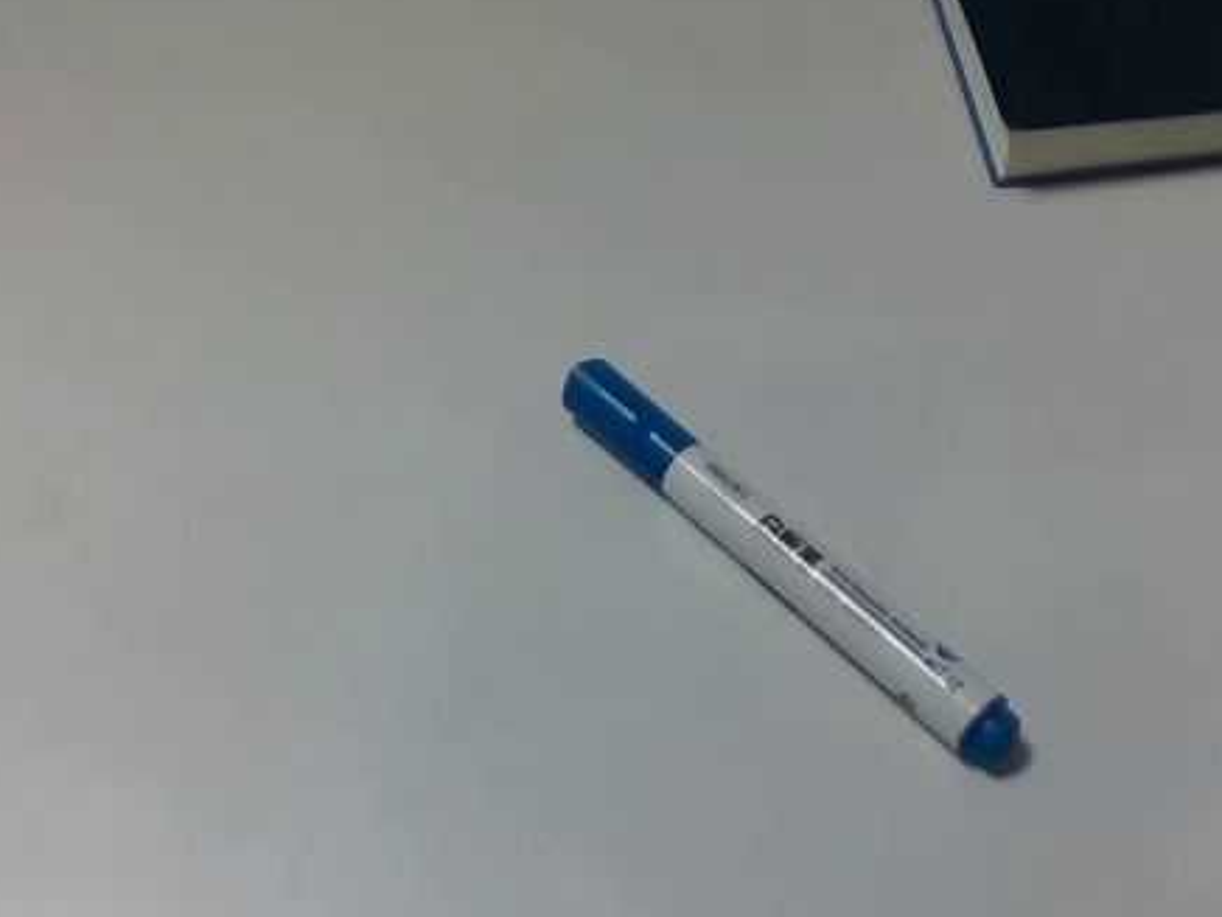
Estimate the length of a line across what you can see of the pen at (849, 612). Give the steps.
Physical span ~ 14.0 cm
Opposite edges: (571, 370), (1015, 756)
Apparent span = sqrt((1015 - 571)**2 + (756 - 370)**2) = 588 px
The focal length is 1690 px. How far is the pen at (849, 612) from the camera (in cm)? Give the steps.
Distance from the camera = focal length * physical span / apparent span = 1690 * 14.0 / 588 = 40.2 cm
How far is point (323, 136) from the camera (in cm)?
47.0
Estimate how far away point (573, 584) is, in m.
0.396
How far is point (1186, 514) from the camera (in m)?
0.411
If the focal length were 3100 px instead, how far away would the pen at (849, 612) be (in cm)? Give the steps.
Distance from the camera = focal length * physical span / apparent span = 3100 * 14.0 / 588 = 73.8 cm
